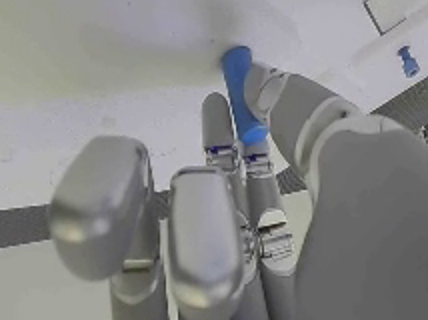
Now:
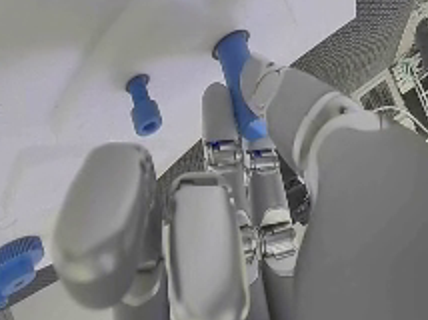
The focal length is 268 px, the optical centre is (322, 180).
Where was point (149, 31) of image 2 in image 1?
[424, 20]
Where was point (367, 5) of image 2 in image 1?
out of view
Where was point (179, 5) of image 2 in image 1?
out of view
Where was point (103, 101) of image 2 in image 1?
[384, 50]
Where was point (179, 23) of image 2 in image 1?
out of view
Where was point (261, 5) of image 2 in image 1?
out of view
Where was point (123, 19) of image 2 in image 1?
[422, 11]
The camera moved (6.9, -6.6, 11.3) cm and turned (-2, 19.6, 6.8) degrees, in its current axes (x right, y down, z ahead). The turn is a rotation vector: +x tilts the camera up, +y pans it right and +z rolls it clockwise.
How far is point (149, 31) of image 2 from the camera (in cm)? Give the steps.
In image 1: (424, 20)
Lens distortion: too large to triangulate
Depth by eye ≈ 8.6 cm
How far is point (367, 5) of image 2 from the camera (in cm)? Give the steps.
In image 1: out of view, so can't triangulate
Depth by eye ≈ 21.7 cm
